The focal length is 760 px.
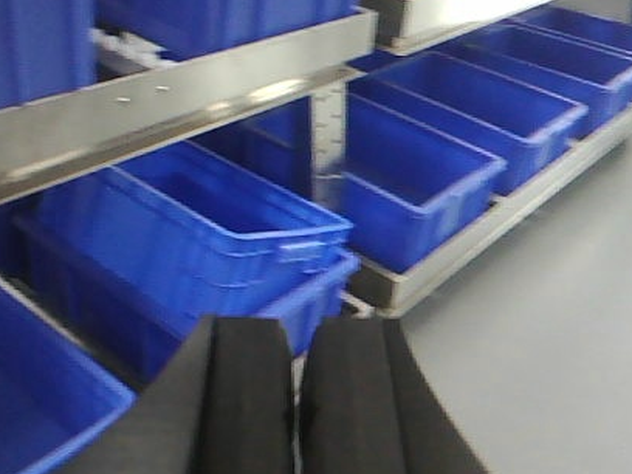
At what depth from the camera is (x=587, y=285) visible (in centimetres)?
175.6

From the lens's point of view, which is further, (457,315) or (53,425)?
(457,315)

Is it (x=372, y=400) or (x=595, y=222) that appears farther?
(x=595, y=222)

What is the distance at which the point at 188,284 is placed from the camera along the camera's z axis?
44.53 inches

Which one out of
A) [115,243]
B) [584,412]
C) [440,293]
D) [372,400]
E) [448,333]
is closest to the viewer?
[372,400]

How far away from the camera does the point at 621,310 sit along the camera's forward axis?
5.638 feet

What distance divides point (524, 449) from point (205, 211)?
30.10 inches

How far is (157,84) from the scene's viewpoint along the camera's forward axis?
90.0 cm

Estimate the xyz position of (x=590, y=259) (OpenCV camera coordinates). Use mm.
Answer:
(643, 51, 1845)

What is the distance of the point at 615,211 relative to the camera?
195.9 cm

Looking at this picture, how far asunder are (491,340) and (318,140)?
583mm

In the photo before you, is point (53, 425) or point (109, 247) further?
point (109, 247)

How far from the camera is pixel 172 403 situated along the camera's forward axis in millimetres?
94

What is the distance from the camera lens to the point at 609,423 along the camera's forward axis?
1354 millimetres

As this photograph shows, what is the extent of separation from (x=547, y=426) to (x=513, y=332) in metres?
0.192

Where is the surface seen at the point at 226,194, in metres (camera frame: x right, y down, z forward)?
(-0.163, -0.078, 1.385)

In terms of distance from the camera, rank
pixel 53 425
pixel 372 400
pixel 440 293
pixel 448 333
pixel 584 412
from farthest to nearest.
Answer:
pixel 440 293, pixel 448 333, pixel 584 412, pixel 53 425, pixel 372 400

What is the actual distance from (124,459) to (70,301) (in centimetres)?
130.6

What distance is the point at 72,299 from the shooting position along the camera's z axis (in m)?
1.314

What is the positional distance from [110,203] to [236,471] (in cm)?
112.9

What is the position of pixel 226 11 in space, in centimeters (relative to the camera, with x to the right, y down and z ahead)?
(-11.3, -28.8, 95.8)

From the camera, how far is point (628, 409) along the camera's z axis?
1.366 m

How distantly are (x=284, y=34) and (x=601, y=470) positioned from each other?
0.926m
